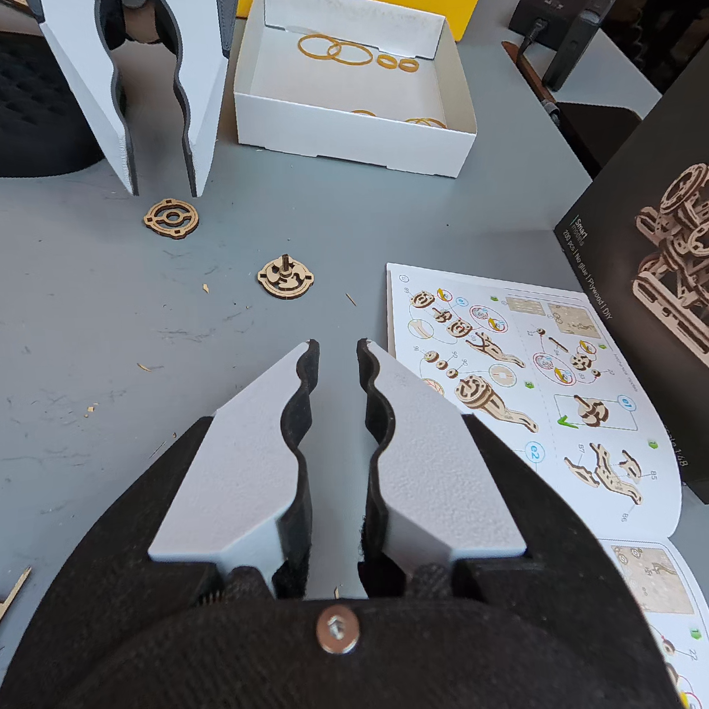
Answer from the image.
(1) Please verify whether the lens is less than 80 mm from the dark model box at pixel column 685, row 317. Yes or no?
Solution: No.
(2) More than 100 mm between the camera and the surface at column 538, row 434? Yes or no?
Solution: Yes.
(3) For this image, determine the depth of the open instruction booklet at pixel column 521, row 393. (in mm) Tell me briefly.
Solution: 188 mm from the camera.
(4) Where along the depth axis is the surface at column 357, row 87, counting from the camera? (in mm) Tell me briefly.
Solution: Looks like 336 mm.
